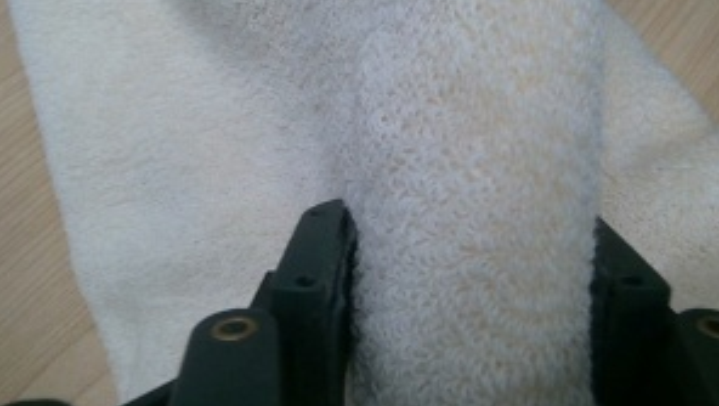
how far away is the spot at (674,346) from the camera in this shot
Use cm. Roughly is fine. The camera is 7 centimeters from the spot at (674,346).
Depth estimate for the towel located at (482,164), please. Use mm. 80 millimeters, roughly.
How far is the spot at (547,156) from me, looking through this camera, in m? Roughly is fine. Depth: 0.08 meters.
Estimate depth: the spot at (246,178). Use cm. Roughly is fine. Around 17 centimeters.
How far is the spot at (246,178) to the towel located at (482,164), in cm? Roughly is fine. About 11 centimeters apart.
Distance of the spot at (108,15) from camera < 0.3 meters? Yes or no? Yes.
